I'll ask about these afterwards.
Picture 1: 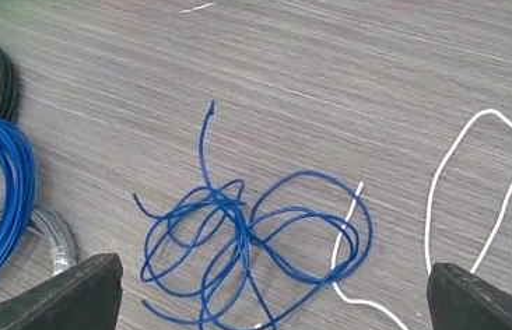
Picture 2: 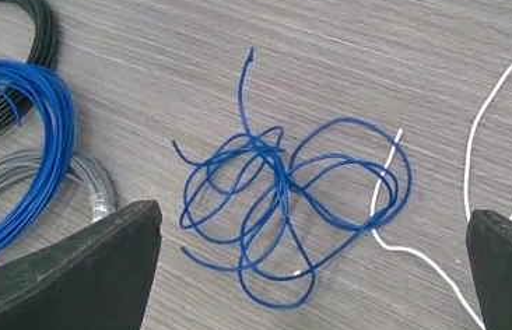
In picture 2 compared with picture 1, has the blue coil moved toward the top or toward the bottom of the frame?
toward the top
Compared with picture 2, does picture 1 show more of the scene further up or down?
up
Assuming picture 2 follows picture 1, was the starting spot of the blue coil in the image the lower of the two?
yes
